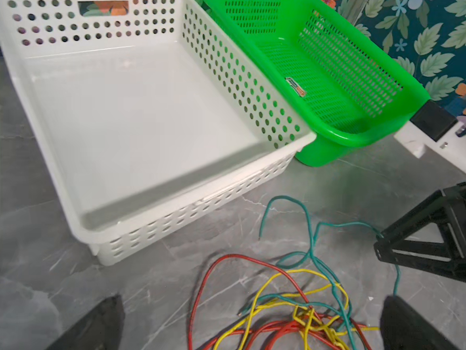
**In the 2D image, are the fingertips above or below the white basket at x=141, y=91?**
below

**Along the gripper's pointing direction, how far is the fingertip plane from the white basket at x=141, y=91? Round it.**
33 centimeters

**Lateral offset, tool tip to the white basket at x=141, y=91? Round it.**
17 centimeters left

